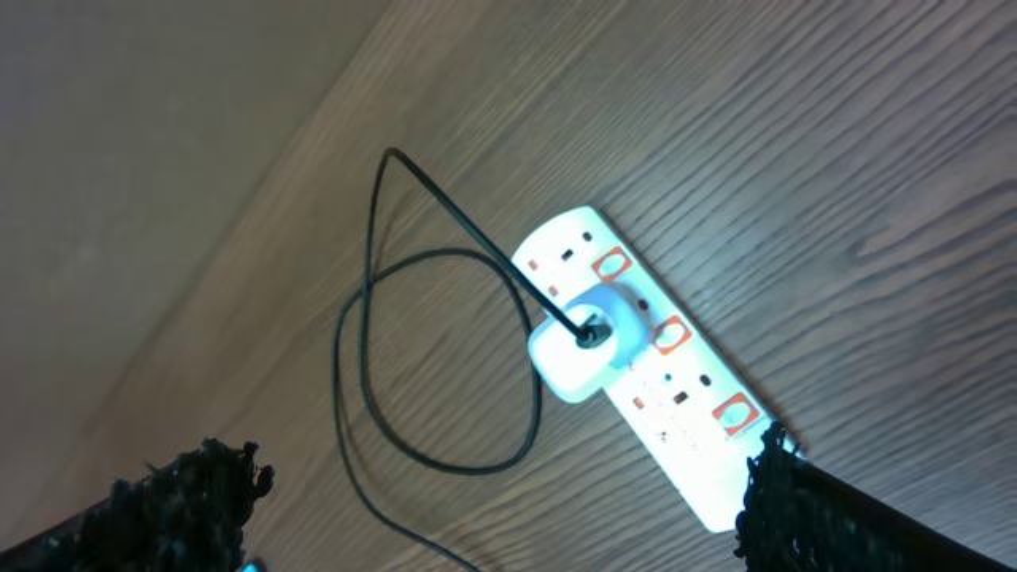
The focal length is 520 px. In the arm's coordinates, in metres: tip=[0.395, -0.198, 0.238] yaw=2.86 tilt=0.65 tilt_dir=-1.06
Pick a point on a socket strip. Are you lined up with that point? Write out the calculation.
Socket strip: at (676, 390)
Going straight down, the gripper lands at: (695, 348)
Offset right in the picture: about -0.010 m
Offset up in the picture: about -0.025 m
Picture right, in the arm's axes = (cos(yaw), sin(yaw)) = (cos(2.86), sin(2.86)) = (-0.961, 0.278)
Picture up, in the arm's axes = (-sin(yaw), cos(yaw)) = (-0.278, -0.961)
Move = offset right * picture right + offset up * picture up = -0.010 * (-0.961, 0.278) + (-0.025) * (-0.278, -0.961) = (0.017, 0.021) m
Target = tip + move = (0.395, -0.198) + (0.017, 0.021) = (0.412, -0.177) m
Distance to move = sqrt(0.017^2 + 0.021^2) = 0.027 m
Lined up (within 0.02 m)? 0.027 >= 0.02, so no
